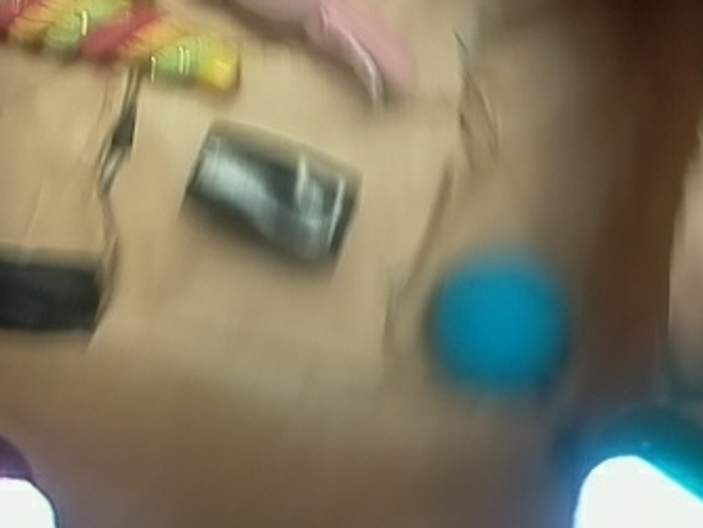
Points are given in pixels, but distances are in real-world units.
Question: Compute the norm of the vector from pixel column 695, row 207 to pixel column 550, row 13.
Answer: 12.0cm

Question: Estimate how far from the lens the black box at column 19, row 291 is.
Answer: 21.1cm

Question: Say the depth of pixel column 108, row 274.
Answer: 21.6cm

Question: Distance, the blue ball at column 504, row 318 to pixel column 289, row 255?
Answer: 7.0cm

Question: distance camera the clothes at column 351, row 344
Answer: Not in view

